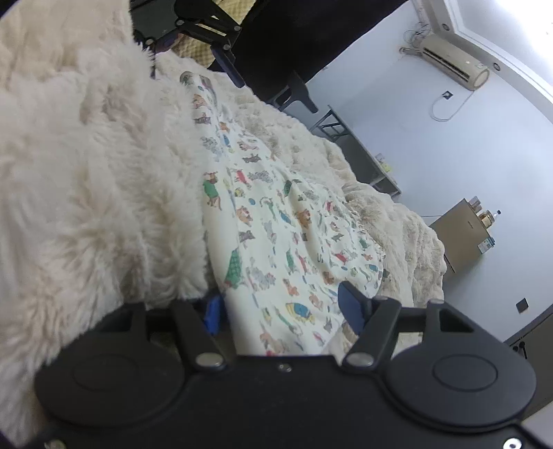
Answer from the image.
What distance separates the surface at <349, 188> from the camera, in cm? Roughly 71.3 centimetres from the viewpoint.
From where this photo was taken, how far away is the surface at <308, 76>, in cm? Around 211.0 centimetres.
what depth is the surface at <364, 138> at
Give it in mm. The depth is 2426 millimetres.
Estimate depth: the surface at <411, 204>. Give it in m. About 1.993 metres.
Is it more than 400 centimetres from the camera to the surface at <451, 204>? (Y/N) N
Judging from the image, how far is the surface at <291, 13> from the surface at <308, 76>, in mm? It's about 694 millimetres.
